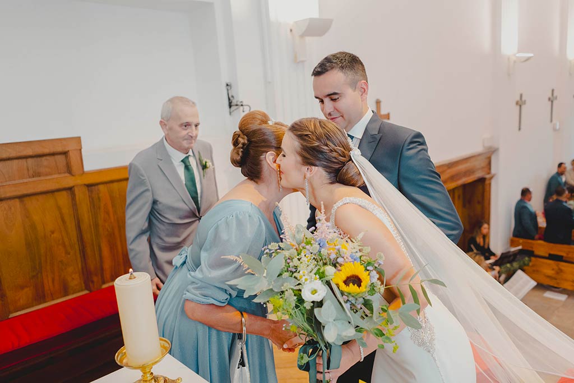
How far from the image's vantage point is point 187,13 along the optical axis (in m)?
3.46

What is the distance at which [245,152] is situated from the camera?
1.72 meters

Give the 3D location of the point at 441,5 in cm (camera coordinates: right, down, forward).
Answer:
(179, -214, 507)

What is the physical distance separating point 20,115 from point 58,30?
611 mm

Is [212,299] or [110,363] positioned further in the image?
[110,363]

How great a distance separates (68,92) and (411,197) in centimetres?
230

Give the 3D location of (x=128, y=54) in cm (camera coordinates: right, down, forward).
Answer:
(-115, -100, 320)

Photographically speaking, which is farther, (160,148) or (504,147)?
(504,147)

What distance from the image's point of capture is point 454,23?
5.39 meters

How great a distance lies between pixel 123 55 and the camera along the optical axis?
317cm

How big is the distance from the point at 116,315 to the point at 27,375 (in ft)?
2.07

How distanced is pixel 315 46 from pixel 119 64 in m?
1.57

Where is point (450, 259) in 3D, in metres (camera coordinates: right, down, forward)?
(0.65, 0.27, 1.76)

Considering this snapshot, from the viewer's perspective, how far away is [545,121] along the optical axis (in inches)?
321

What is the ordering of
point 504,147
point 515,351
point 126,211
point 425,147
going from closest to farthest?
point 515,351
point 425,147
point 126,211
point 504,147

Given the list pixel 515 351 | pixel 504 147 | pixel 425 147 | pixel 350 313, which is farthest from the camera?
pixel 504 147

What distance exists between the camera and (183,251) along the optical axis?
1.95 m

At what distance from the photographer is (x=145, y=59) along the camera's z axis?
3.29 metres

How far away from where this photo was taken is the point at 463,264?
1.78 m

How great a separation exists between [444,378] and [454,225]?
766 mm

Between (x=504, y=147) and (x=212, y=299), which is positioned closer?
(x=212, y=299)

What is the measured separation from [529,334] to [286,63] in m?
2.50

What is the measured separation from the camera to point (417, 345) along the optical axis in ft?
5.33
